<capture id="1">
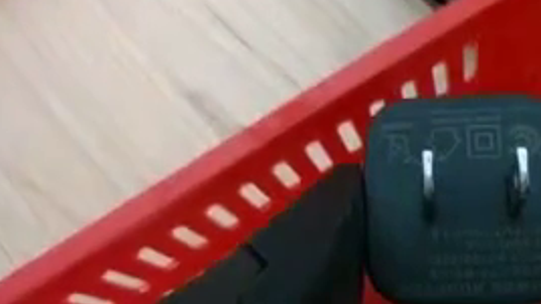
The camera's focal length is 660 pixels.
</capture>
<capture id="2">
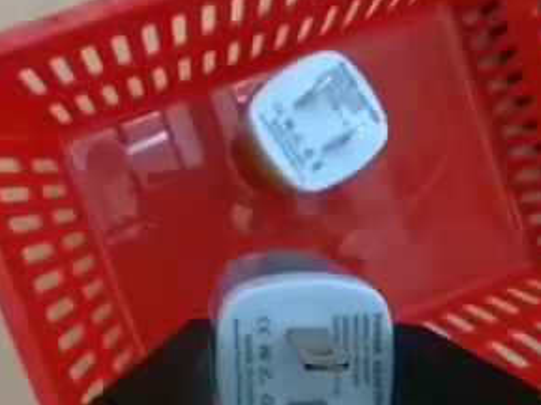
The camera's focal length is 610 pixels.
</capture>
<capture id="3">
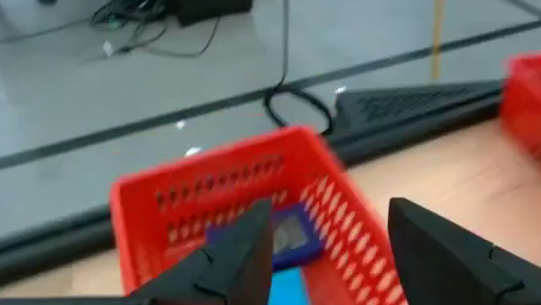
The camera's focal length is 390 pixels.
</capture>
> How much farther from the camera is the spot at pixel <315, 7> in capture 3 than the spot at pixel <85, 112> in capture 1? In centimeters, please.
215.2 cm
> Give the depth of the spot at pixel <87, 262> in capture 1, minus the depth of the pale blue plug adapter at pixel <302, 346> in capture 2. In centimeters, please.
2.1 cm
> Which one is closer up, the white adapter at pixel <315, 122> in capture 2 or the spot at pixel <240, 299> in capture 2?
The spot at pixel <240, 299> in capture 2
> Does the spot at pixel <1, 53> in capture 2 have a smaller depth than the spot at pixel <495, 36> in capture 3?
Yes
